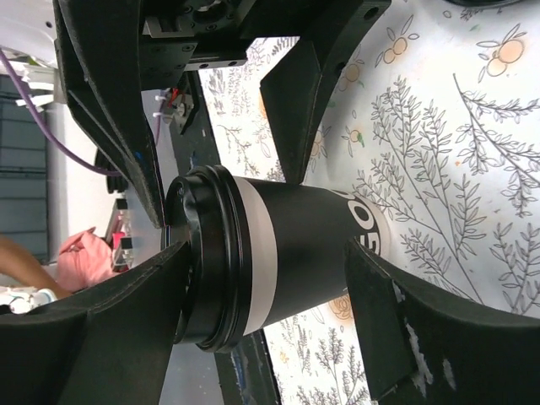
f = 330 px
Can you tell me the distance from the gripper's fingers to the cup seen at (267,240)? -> 0.007 m
